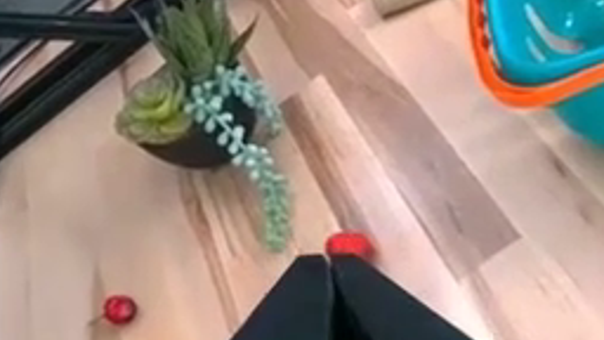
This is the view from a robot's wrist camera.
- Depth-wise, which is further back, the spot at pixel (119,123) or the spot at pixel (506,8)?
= spot at pixel (119,123)
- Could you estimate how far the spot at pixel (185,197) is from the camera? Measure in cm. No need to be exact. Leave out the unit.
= 60
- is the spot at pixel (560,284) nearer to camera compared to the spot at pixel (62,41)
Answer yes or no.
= Yes
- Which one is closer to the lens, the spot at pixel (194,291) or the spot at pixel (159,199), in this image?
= spot at pixel (194,291)
